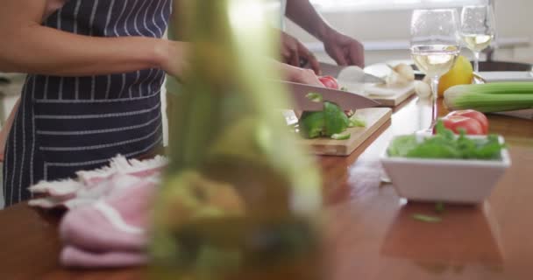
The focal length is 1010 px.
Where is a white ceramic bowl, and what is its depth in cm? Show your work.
Position in the image: (445, 178)
Endpoints: (390, 178), (502, 174)
Apparent span = sqrt((502 - 390)^2 + (178 - 174)^2) = 112 px
True span ≈ 13.8 cm
Depth = focal length * true span / apparent span = 1010 * 13.8 / 112 = 124.4 cm
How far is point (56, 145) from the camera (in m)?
1.795
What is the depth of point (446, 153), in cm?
125.6
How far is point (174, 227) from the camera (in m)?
0.802
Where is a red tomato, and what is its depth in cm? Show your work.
Position in the image: (473, 116)
Endpoints: (453, 111), (487, 123)
Apparent span = sqrt((487 - 453)^2 + (123 - 111)^2) = 36 px
True span ≈ 6.0 cm
Depth = focal length * true span / apparent span = 1010 * 6.0 / 36 = 168.3 cm
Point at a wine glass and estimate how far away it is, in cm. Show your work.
Position in the image: (435, 45)
Endpoints: (433, 124), (435, 9)
Apparent span = sqrt((435 - 433)^2 + (124 - 9)^2) = 115 px
True span ≈ 21.5 cm
Depth = focal length * true span / apparent span = 1010 * 21.5 / 115 = 188.8 cm
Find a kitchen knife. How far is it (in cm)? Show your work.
Position in the image: (327, 95)
Endpoints: (283, 85), (380, 104)
Apparent span = sqrt((380 - 283)^2 + (104 - 85)^2) = 99 px
True span ≈ 16.6 cm
Depth = focal length * true span / apparent span = 1010 * 16.6 / 99 = 169.4 cm
